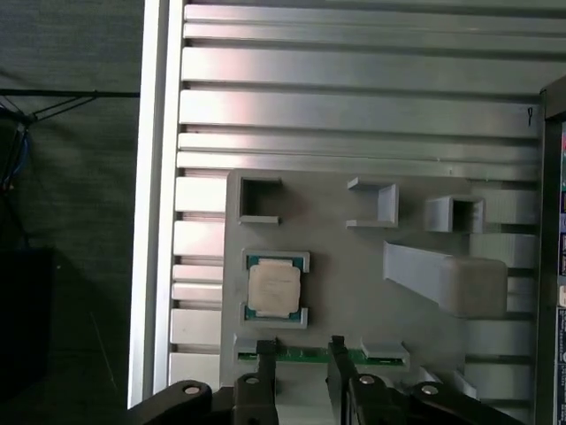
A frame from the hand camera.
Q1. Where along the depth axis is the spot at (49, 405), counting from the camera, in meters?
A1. That's 1.161 m.

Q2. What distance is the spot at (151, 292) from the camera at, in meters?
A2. Maybe 0.320 m.

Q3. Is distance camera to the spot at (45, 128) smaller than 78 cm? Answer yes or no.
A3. no

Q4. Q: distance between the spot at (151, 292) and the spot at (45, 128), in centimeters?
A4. Estimated: 116.5 cm.

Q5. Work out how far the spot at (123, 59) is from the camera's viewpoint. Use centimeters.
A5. 120.4 cm from the camera.

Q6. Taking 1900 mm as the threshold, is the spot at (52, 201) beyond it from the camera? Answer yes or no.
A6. no

